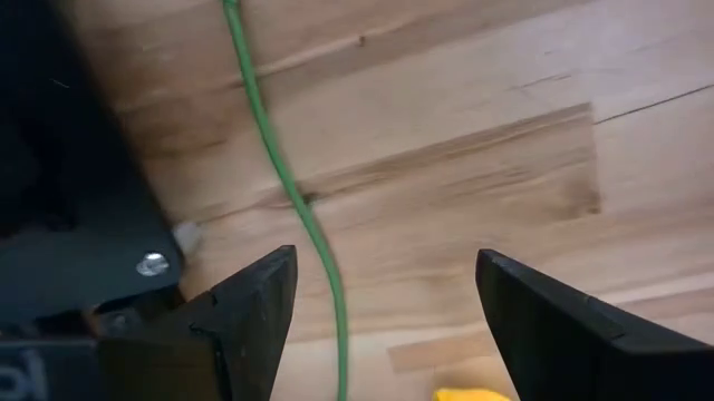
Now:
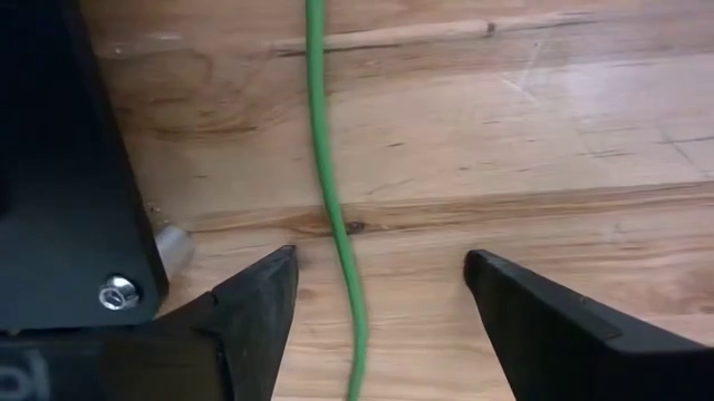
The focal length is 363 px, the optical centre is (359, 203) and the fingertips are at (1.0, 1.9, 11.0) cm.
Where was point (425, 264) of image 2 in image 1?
[370, 215]
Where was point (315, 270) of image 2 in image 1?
[288, 235]
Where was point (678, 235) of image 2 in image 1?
[547, 157]
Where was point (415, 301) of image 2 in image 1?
[370, 245]
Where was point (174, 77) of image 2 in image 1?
[166, 117]
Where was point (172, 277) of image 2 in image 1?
[189, 256]
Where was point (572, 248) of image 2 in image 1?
[474, 182]
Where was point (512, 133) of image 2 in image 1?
[401, 105]
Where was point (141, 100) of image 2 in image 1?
[148, 138]
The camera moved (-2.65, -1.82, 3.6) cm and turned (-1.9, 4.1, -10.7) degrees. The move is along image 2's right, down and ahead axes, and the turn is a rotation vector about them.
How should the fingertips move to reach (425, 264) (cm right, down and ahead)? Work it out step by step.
Match in image 1: (370, 215)
Lens distortion: small
Without the rotation = (370, 215) rotated by (1.9, -4.1, 10.7) degrees = (343, 202)
Parallax in x = 343 − 425 = -82 px
Pixels from centre = 343 − 359 = -16 px
Depth = (focal length × move right − pixels from centre × move ahead) / parallax = (363 × (-2.65) − (-16) × 3.6) / (-82) = (-961.95 − (-57.6)) / (-82) = -904.35 / (-82) = 11.0 cm
Right of the camera = (x − centre x) × depth / focal length = (425 − 359) × 11.0 / 363 = 2.0 cm
Down from the camera = (y − centre y) × depth / focal length = (264 − 203) × 11.0 / 363 = 1.8 cm
From the fingertips = (right, down, depth) − fingertips = (2.0, 1.8, 11.0) − (1.0, 1.9, 11.0) = (1.0, -0.1, 0.0) cm
Is that point where the fingertips would close? yes
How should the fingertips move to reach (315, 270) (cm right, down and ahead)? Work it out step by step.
Match in image 1: (288, 235)
Lens distortion: small
Without the rotation = (288, 235) rotated by (1.9, -4.1, 10.7) degrees = (257, 207)
Parallax in y = 207 − 270 = -63 px
Pixels from centre = 207 − 203 = 4 px
Depth = (focal length × move down − pixels from centre × move ahead) / parallax = (363 × (-1.82) − 4 × 3.6) / (-63) = (-660.66 − 14.4) / (-63) = -675.06 / (-63) = 10.7 cm
Right of the camera = (x − centre x) × depth / focal length = (315 − 359) × 10.7 / 363 = -1.3 cm
Down from the camera = (y − centre y) × depth / focal length = (270 − 203) × 10.7 / 363 = 2.0 cm
From the fingertips = (right, down, depth) − fingertips = (-1.3, 2.0, 10.7) − (1.0, 1.9, 11.0) = (-2.3, 0.1, -0.3) cm
Is that point where the fingertips would close? maybe
